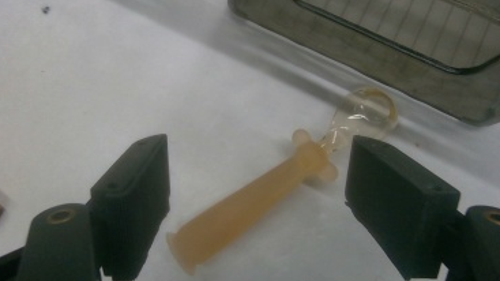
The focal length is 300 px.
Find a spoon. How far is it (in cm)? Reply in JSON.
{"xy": [367, 113], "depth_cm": 15.0}
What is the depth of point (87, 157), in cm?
15.0
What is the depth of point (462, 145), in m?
0.144
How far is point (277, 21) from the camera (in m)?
0.150
